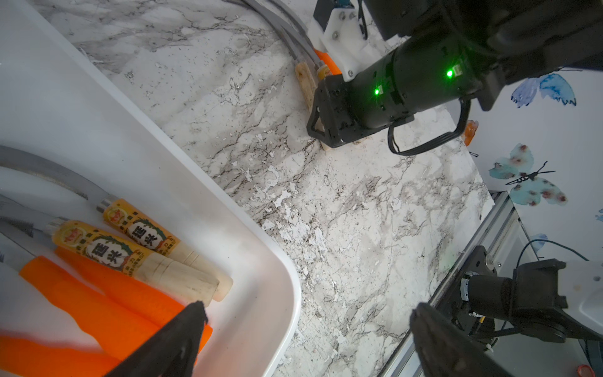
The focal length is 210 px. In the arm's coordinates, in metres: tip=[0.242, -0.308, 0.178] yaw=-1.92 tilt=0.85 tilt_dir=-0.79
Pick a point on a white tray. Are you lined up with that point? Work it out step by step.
White tray: pixel (70, 118)
Going straight down, the gripper lands at: (239, 278)
Error right in the picture ≈ -0.170 m
Error up in the picture ≈ 0.141 m
Picture right, in the arm's axes = (cos(yaw), sin(yaw)) = (cos(-1.92), sin(-1.92)) = (-0.342, -0.940)
Picture up, in the arm's axes = (-sin(yaw), cos(yaw)) = (0.940, -0.342)
Move = error right × picture right + error up × picture up = -0.170 × (-0.342, -0.940) + 0.141 × (0.940, -0.342) = (0.191, 0.112) m
New position = tip + move = (0.242, -0.308) + (0.191, 0.112) = (0.433, -0.196) m
Distance to move = √(0.191² + 0.112²) = 0.221 m
Lined up (within 0.02 m)? 0.221 ≥ 0.02, so no
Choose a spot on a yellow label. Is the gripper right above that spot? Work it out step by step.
Yellow label: pixel (124, 217)
Going straight down, the gripper lands at: (239, 278)
Error right in the picture ≈ -0.108 m
Error up in the picture ≈ 0.053 m
Picture right, in the arm's axes = (cos(yaw), sin(yaw)) = (cos(-1.92), sin(-1.92)) = (-0.342, -0.940)
Picture up, in the arm's axes = (-sin(yaw), cos(yaw)) = (0.940, -0.342)
Move = error right × picture right + error up × picture up = -0.108 × (-0.342, -0.940) + 0.053 × (0.940, -0.342) = (0.087, 0.083) m
New position = tip + move = (0.242, -0.308) + (0.087, 0.083) = (0.329, -0.225) m
Distance to move = √(0.087² + 0.083²) = 0.120 m
Lined up (within 0.02 m)? 0.120 ≥ 0.02, so no
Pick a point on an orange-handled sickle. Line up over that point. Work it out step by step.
Orange-handled sickle: pixel (86, 365)
Going straight down, the gripper lands at: (239, 278)
Error right in the picture ≈ -0.114 m
Error up in the picture ≈ -0.053 m
Picture right, in the arm's axes = (cos(yaw), sin(yaw)) = (cos(-1.92), sin(-1.92)) = (-0.342, -0.940)
Picture up, in the arm's axes = (-sin(yaw), cos(yaw)) = (0.940, -0.342)
Move = error right × picture right + error up × picture up = -0.114 × (-0.342, -0.940) + (-0.053) × (0.940, -0.342) = (-0.011, 0.125) m
New position = tip + move = (0.242, -0.308) + (-0.011, 0.125) = (0.231, -0.183) m
Distance to move = √((-0.011)² + 0.125²) = 0.125 m
Lined up before moving (within 0.02 m)? 0.125 ≥ 0.02, so no
